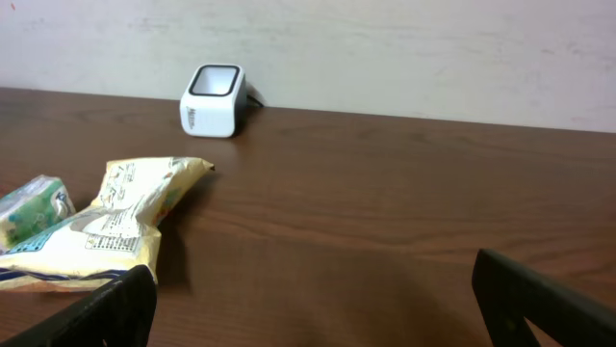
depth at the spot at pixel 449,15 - 47.1 cm
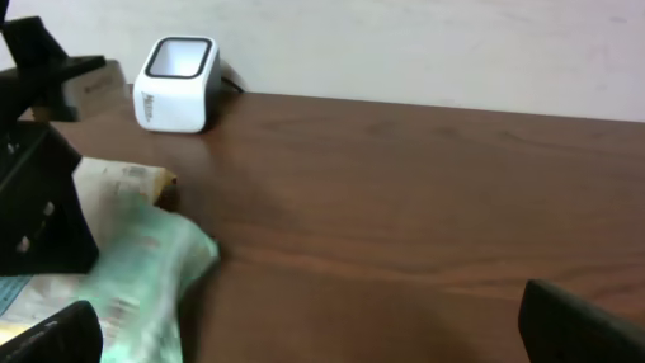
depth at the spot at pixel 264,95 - 58.6 cm
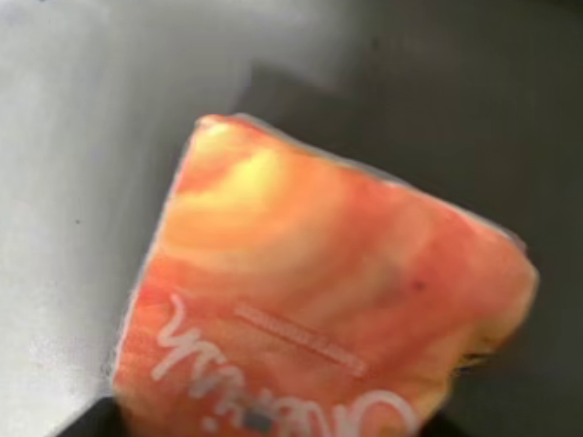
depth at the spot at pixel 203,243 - 7.4 cm
